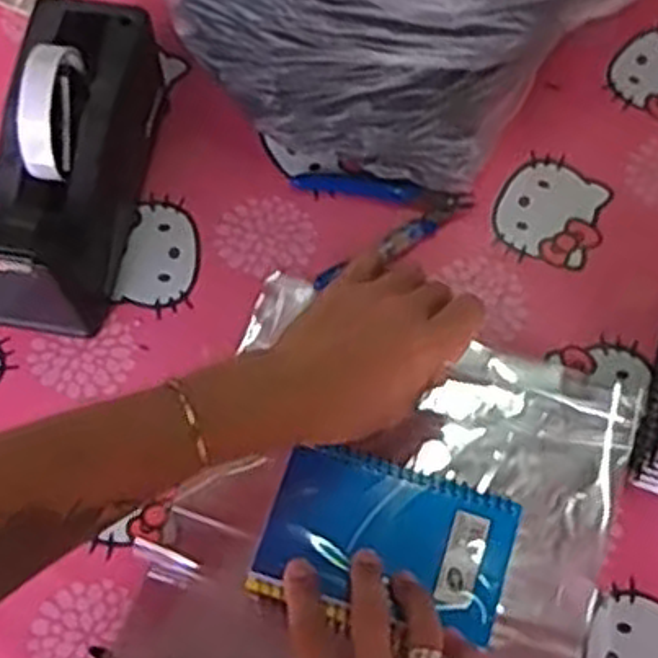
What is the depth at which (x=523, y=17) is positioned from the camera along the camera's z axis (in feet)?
2.127

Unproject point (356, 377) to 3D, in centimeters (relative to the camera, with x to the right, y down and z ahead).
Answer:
(1.5, 2.6, 52.5)

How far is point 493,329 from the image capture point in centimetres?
66.9

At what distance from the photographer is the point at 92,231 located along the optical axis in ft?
2.080

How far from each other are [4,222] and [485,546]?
13.25 inches

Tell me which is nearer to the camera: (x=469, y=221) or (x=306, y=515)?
(x=306, y=515)

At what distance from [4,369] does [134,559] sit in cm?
15.7

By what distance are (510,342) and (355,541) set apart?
0.190 meters

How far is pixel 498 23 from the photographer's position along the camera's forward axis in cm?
64.6

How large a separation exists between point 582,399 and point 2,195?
38.9cm

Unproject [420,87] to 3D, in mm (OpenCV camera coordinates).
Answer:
(62, -164, 678)

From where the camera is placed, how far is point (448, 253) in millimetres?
689

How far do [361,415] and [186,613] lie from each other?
0.170m

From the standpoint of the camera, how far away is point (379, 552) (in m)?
0.548

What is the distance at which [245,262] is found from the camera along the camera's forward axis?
68.8 centimetres

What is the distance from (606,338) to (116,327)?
1.069ft

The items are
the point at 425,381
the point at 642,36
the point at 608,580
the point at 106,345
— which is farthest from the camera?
the point at 642,36

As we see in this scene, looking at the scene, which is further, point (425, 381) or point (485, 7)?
point (485, 7)

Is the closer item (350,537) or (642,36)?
(350,537)

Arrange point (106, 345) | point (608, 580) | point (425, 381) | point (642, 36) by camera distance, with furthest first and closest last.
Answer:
point (642, 36) > point (106, 345) > point (608, 580) > point (425, 381)

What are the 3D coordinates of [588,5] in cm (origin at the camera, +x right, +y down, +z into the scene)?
(17.8, -22.2, 68.6)

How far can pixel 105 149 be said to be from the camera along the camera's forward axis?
0.639 meters

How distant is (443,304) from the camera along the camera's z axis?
1.848 feet
